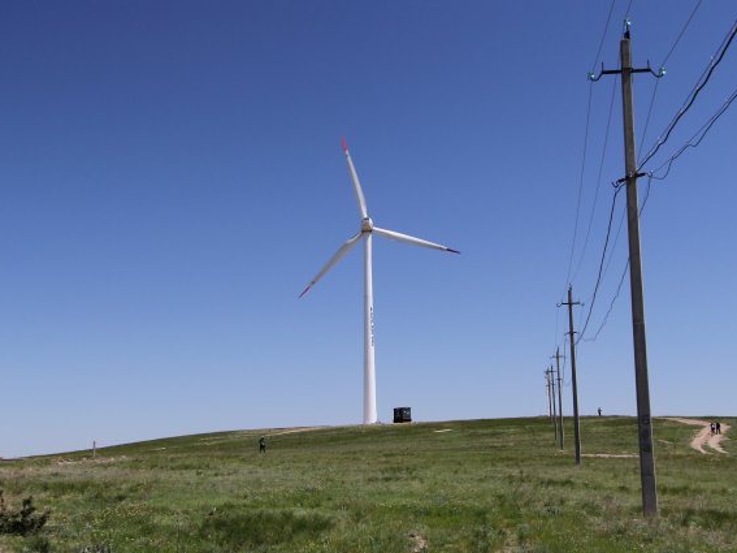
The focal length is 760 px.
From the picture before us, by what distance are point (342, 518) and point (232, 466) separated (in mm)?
27560

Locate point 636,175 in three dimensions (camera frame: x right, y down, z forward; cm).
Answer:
(869, -329, 2408)

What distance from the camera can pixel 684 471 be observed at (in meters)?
43.8

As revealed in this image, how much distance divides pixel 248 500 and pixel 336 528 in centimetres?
685

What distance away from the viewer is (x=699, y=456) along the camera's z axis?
57.4 m

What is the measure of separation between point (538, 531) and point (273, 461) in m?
37.6

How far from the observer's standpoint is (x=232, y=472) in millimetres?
43697

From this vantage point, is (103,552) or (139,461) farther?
(139,461)

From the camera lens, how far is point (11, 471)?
153 feet

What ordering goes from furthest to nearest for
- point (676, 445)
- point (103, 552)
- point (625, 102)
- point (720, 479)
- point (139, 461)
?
point (676, 445) → point (139, 461) → point (720, 479) → point (625, 102) → point (103, 552)

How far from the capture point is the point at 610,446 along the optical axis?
71613mm

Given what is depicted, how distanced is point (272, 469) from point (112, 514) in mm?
21576

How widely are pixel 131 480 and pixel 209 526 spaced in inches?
587

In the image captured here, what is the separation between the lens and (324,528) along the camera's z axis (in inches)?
900

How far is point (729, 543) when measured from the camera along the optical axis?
19912 millimetres

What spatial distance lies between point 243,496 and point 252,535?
794 centimetres

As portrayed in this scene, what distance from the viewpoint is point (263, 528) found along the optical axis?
898 inches

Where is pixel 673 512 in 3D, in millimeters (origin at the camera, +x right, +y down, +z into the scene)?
(10309, 7945, 25017)

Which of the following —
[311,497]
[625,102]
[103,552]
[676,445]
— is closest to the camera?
[103,552]

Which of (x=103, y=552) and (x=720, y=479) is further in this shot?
(x=720, y=479)

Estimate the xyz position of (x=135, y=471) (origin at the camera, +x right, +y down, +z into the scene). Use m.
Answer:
(-13.45, 11.31, 44.62)

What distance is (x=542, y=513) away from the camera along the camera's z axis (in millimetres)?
25066

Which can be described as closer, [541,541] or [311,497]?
[541,541]
